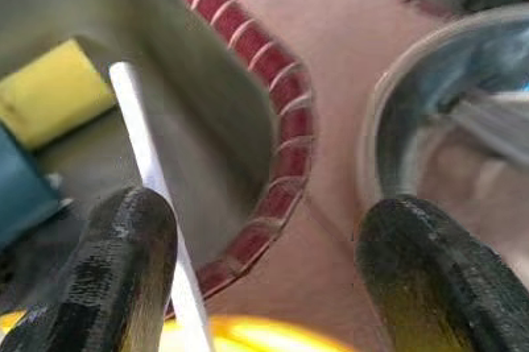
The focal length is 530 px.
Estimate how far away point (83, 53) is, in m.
0.444
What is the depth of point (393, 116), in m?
0.182
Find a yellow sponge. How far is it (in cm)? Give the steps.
Position in the image: (58, 92)
Edge pixels: (26, 64), (67, 131)
Size in the image = √((67 − 26)² + (131 − 64)²) = 79 px
Actual size ≈ 6.5 cm
Distance from the camera = focal length × actual size ÷ size in the image = 530 × 6.5 ÷ 79 = 43.6 cm
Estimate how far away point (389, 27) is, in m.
0.241
